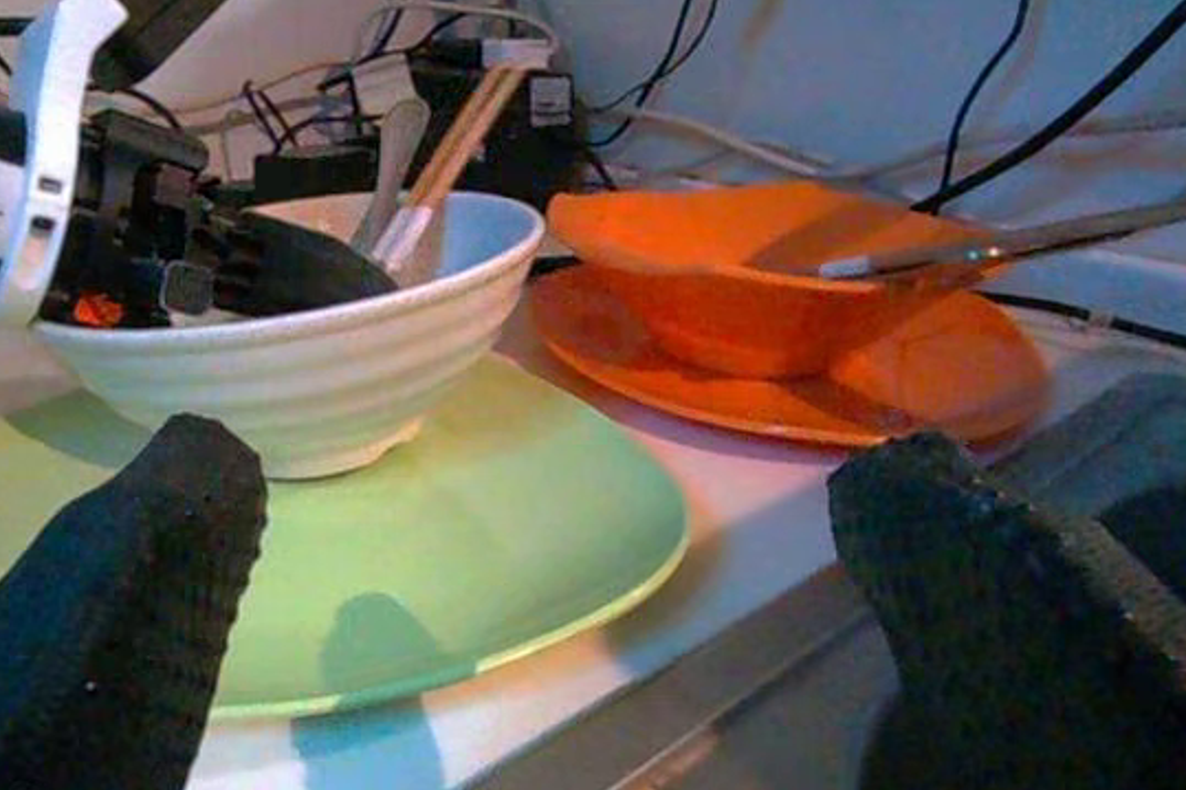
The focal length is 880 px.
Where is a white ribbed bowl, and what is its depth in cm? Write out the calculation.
Position in the image: (333, 386)
Opposite edges: (128, 417), (520, 294)
Size in the image = √((520 - 128)² + (417 - 294)²) = 411 px
Physical size ≈ 11.4 cm
Depth = focal length × physical size / size in the image = 880 × 11.4 / 411 = 24.4 cm
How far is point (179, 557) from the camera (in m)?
0.074
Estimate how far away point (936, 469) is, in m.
0.087
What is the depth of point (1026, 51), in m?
0.424
